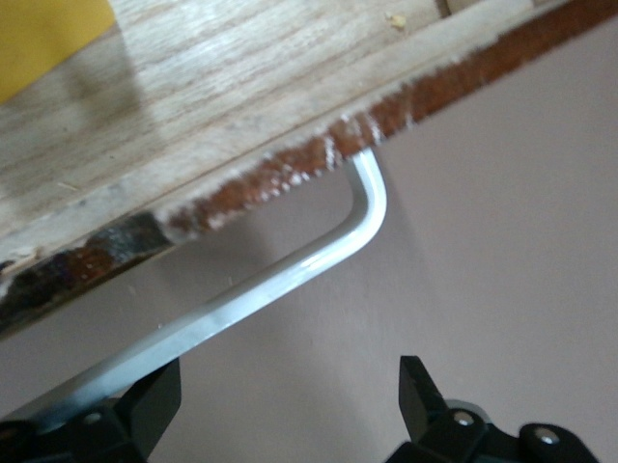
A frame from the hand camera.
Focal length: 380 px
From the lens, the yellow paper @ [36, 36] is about 16.5cm away.
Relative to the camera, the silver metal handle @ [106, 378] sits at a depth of 11.5cm.
